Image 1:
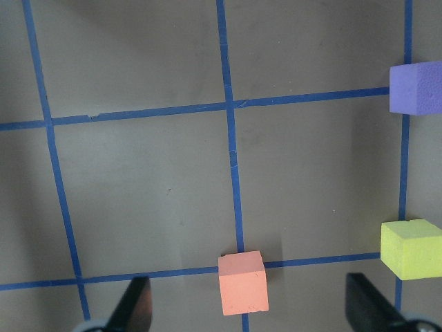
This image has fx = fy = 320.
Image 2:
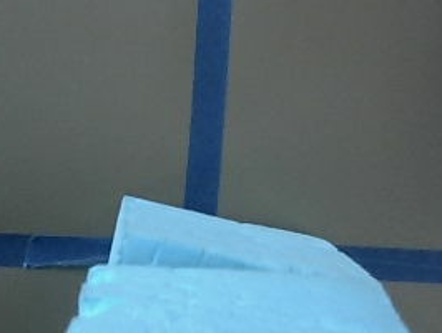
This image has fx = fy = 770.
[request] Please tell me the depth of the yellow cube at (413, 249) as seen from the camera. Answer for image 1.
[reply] 41.2 centimetres
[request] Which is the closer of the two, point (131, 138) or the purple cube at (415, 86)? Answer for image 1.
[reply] the purple cube at (415, 86)
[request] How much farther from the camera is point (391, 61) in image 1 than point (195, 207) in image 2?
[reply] 19.0 centimetres
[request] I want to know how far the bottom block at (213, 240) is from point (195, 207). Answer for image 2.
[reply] 2.4 centimetres
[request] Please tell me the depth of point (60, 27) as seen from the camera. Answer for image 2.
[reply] 22.2 centimetres
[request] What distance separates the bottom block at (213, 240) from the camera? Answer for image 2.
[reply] 20.7 centimetres
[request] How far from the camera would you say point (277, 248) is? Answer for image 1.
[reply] 47.5 centimetres
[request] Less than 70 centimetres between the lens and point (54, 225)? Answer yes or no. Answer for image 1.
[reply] yes
